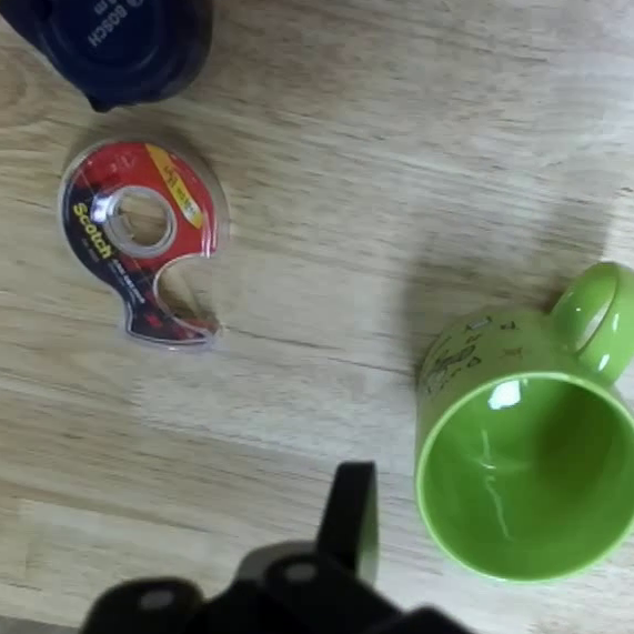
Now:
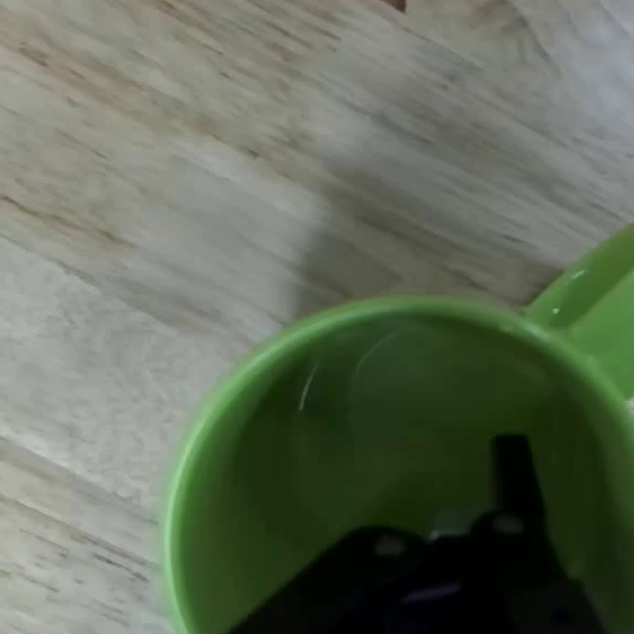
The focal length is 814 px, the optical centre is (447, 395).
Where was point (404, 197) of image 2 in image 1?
out of view
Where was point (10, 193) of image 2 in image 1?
hidden
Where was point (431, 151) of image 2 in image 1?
out of view
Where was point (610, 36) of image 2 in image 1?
out of view
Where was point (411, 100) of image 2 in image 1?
out of view
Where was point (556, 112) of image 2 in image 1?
out of view
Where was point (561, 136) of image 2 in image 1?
out of view
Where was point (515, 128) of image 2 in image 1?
out of view
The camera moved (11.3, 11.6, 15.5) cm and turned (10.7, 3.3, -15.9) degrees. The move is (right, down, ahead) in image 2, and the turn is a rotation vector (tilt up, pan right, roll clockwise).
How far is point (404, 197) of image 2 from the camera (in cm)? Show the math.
In image 1: out of view, so can't triangulate
Depth by eye ≈ 21.8 cm
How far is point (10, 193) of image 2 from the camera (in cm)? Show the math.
In image 1: hidden, so can't triangulate
Depth by eye ≈ 21.8 cm
